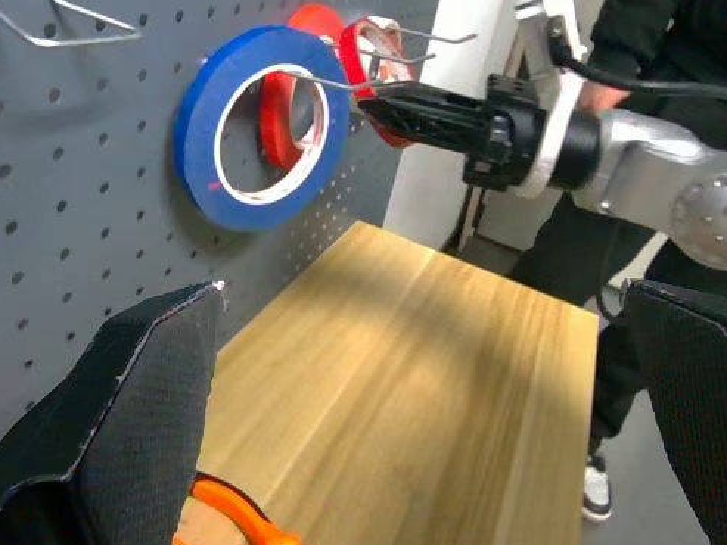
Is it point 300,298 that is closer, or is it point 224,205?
point 224,205

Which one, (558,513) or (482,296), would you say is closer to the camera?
(558,513)

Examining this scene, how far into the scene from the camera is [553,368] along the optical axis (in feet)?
1.670

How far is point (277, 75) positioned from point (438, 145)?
10.9cm

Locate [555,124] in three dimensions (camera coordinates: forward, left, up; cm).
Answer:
(33.8, -11.2, 8.7)

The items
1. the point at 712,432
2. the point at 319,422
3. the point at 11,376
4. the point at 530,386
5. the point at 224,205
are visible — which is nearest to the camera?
the point at 712,432

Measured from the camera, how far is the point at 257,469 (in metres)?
0.365

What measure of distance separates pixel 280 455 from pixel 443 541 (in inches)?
4.41

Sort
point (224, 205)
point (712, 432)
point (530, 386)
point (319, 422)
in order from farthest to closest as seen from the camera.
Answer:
point (530, 386)
point (319, 422)
point (224, 205)
point (712, 432)

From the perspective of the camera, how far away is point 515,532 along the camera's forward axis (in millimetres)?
362

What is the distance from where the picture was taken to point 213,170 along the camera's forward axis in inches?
12.61

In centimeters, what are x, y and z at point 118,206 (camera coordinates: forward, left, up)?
(29.3, 12.4, 3.3)

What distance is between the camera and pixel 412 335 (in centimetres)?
50.6

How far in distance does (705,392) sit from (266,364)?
0.383 metres

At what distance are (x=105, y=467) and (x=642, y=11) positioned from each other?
88.1 cm

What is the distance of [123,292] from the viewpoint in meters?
0.327

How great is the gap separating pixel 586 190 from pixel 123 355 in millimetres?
346

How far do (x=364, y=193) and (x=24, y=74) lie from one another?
1.495 ft

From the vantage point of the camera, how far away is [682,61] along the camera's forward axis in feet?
2.562

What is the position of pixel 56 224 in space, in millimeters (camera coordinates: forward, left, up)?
(261, 138, 22)

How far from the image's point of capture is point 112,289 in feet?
1.039

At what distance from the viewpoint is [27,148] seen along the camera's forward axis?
0.230 meters
